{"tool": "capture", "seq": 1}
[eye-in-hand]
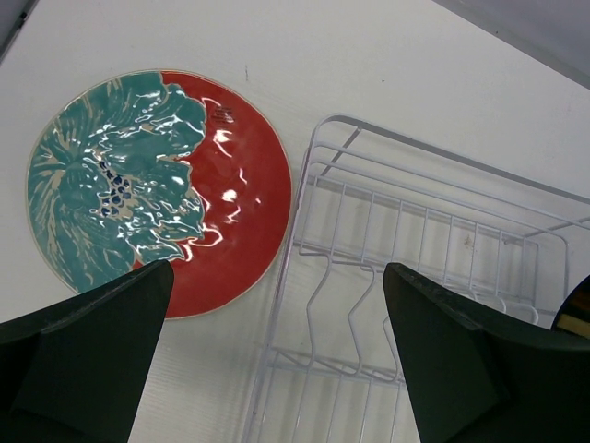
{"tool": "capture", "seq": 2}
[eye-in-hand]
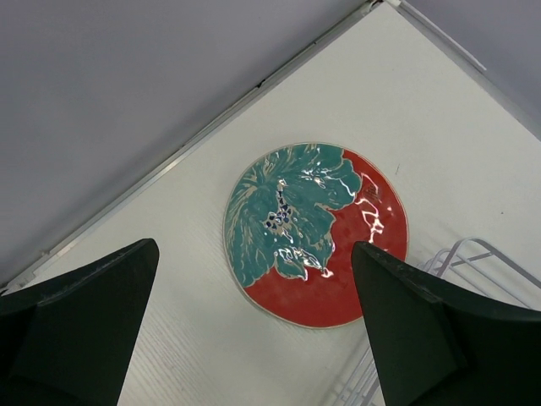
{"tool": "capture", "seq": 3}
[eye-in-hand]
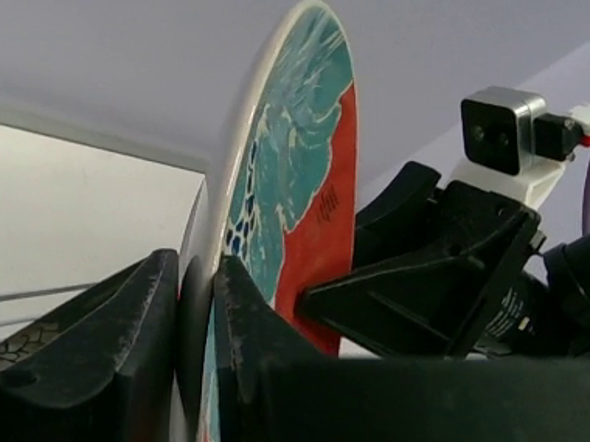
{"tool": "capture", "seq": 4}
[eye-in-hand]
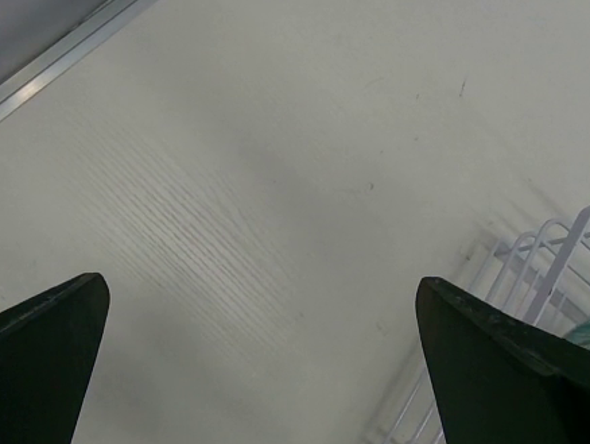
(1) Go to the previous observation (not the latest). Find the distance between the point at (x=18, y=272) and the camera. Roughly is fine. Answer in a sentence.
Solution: The estimated depth of the point at (x=18, y=272) from the camera is 491 mm.
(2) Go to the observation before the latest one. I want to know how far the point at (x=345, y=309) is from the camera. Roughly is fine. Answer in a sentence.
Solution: Seen from the camera, the point at (x=345, y=309) lies at a depth of 283 mm.
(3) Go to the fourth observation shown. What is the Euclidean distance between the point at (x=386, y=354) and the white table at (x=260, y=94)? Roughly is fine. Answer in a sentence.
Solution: The white table at (x=260, y=94) lies at a distance from the point at (x=386, y=354) of about 200 mm.
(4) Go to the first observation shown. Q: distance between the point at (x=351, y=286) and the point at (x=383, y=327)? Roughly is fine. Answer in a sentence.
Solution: Going straight from the point at (x=351, y=286) to the point at (x=383, y=327) covers 50 mm.
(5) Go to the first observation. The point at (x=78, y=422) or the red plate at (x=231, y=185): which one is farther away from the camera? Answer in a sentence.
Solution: Of the point at (x=78, y=422) and the red plate at (x=231, y=185), the more distant from the viewpoint is the red plate at (x=231, y=185).
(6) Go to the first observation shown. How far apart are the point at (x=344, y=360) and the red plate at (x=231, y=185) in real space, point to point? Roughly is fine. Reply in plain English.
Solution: Straight-line distance, the point at (x=344, y=360) to the red plate at (x=231, y=185): 195 mm.
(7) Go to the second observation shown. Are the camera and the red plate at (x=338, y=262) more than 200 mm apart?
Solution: yes
